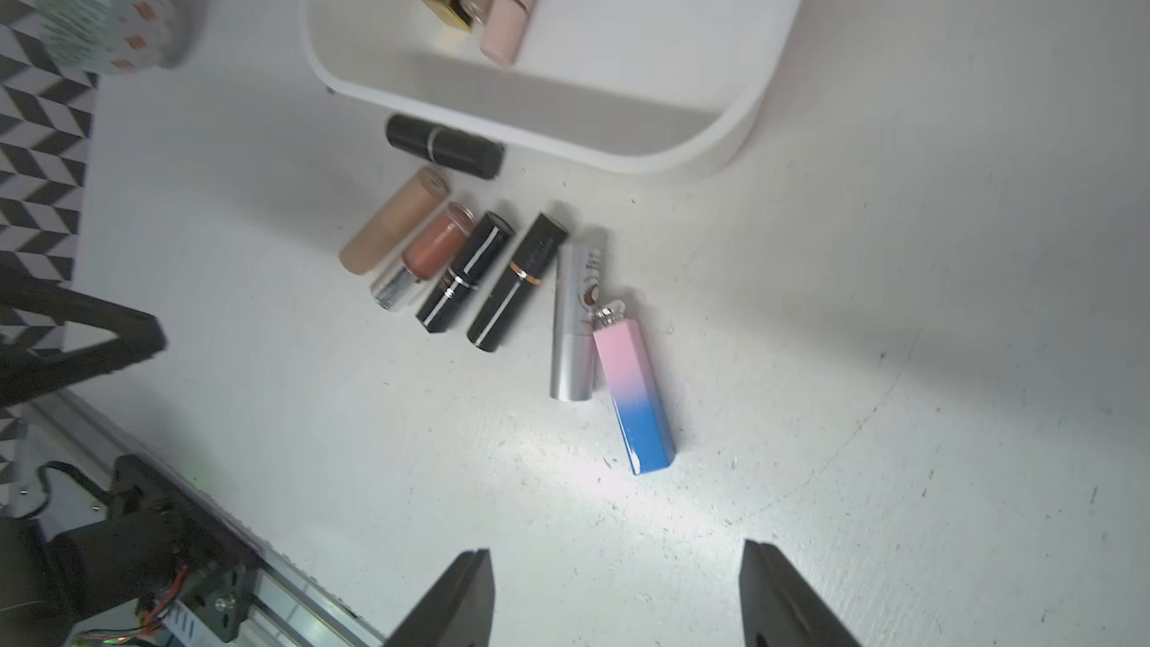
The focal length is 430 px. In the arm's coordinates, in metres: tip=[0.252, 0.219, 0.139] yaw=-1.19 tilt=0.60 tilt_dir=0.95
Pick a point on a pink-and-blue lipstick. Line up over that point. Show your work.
Pink-and-blue lipstick: pixel (634, 403)
Going straight down, the gripper lands at: (680, 434)
Offset right in the picture: about -0.020 m
Offset up in the picture: about 0.015 m
Picture right, in the arm's axes = (cos(yaw), sin(yaw)) = (cos(-1.19), sin(-1.19)) = (0.372, -0.928)
Picture up, in the arm's axes = (-sin(yaw), cos(yaw)) = (0.928, 0.372)
Move = offset right * picture right + offset up * picture up = -0.020 * (0.372, -0.928) + 0.015 * (0.928, 0.372) = (0.006, 0.024) m
Target = tip + move = (0.252, 0.219) + (0.006, 0.024) = (0.258, 0.243) m
Length of the move = sqrt(0.006^2 + 0.024^2) = 0.025 m
Lined up before the move (within 0.02 m)? 0.025 >= 0.02, so no
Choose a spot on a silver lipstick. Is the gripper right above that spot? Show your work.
Silver lipstick: pixel (572, 331)
Going straight down, the gripper lands at: (680, 434)
Offset right in the picture: about -0.053 m
Offset up in the picture: about 0.048 m
Picture right, in the arm's axes = (cos(yaw), sin(yaw)) = (cos(-1.19), sin(-1.19)) = (0.372, -0.928)
Picture up, in the arm's axes = (-sin(yaw), cos(yaw)) = (0.928, 0.372)
Move = offset right * picture right + offset up * picture up = -0.053 * (0.372, -0.928) + 0.048 * (0.928, 0.372) = (0.025, 0.067) m
Target = tip + move = (0.252, 0.219) + (0.025, 0.067) = (0.277, 0.286) m
Length of the move = sqrt(0.025^2 + 0.067^2) = 0.072 m
Lined up (within 0.02 m)? 0.072 >= 0.02, so no
